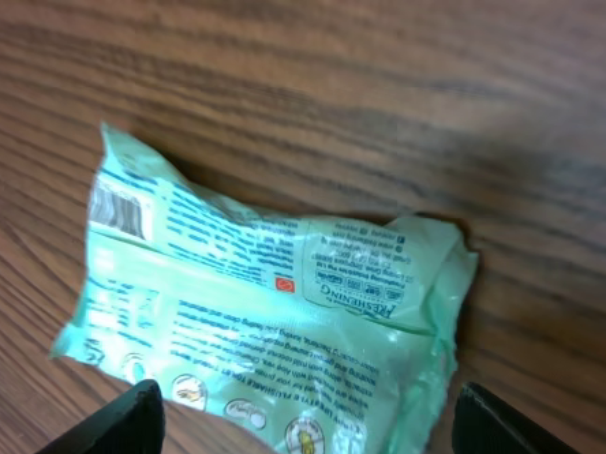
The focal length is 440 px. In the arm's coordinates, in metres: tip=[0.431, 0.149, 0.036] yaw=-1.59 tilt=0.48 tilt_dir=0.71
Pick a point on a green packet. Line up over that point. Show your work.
Green packet: pixel (280, 312)
Spot straight below the gripper: (334, 369)
Error right in the image ~ -0.015 m
Error up in the image ~ 0.014 m
Image right, in the arm's axes = (cos(yaw), sin(yaw)) = (cos(-1.59), sin(-1.59)) = (-0.019, -1.000)
Image up, in the arm's axes = (-sin(yaw), cos(yaw)) = (1.000, -0.019)
Move = error right * image right + error up * image up = -0.015 * (-0.019, -1.000) + 0.014 * (1.000, -0.019) = (0.014, 0.015) m
New position = tip + move = (0.431, 0.149) + (0.014, 0.015) = (0.445, 0.164) m
Length of the move = sqrt(0.014**2 + 0.015**2) = 0.021 m
Already lined up (within 0.02 m)? 0.021 >= 0.02, so no
